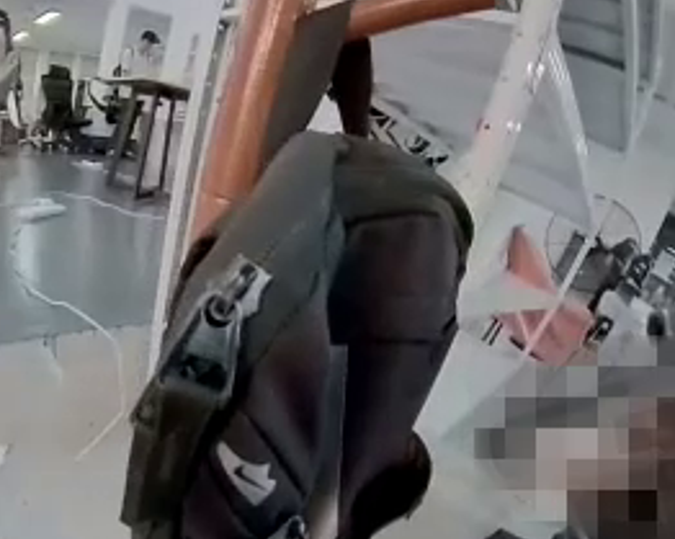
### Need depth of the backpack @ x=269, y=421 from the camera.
Approx. 90 millimetres.

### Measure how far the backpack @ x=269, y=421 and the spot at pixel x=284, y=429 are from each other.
Approx. 5 millimetres.

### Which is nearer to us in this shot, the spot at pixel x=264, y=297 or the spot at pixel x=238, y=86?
The spot at pixel x=264, y=297.

